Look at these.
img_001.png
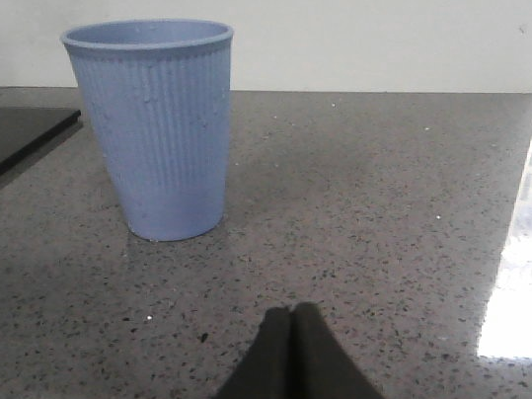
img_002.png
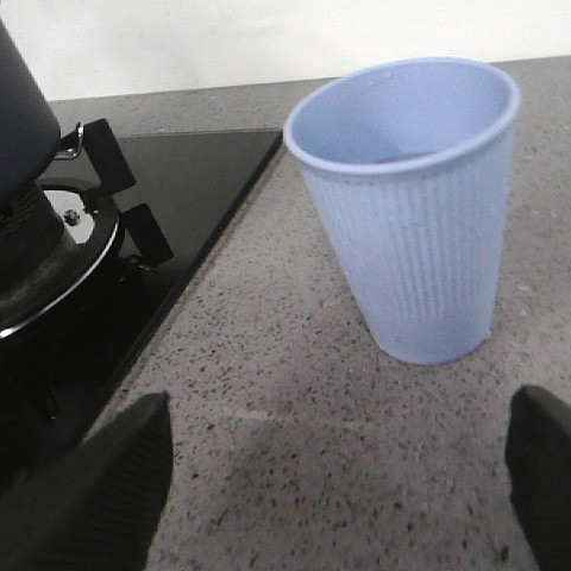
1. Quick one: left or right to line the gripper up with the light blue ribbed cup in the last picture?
Right
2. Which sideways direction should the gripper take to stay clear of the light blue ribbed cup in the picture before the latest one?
Right
